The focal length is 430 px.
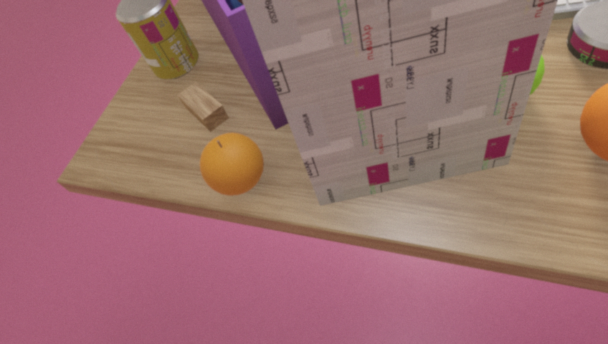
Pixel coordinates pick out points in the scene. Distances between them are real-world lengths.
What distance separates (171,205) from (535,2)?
42.4cm

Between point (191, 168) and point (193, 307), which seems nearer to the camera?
point (191, 168)

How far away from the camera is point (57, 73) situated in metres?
2.204

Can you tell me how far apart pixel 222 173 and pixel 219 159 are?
1.5 cm

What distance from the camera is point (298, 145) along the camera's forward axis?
379 mm

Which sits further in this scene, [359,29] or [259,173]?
[259,173]

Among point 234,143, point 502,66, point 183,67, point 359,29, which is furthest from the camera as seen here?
point 183,67

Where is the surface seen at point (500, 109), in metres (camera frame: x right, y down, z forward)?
(0.170, -0.054, 0.373)

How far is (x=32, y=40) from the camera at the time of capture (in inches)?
96.14

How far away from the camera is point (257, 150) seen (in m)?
0.472

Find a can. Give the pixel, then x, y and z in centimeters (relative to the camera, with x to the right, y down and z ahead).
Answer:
[158, 36], at (-19.5, -18.2, 58.0)

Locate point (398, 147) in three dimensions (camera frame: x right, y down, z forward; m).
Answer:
(0.087, -0.023, 0.399)

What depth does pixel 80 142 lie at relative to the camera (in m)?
1.870

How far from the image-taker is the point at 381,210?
44.9 cm

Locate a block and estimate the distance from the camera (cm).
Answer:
(203,106), 55.9 cm

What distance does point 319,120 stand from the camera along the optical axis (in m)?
0.356

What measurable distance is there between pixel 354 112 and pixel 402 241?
14.9 cm

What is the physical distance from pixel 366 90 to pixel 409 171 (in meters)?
0.131

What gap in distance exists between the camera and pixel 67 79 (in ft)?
7.080
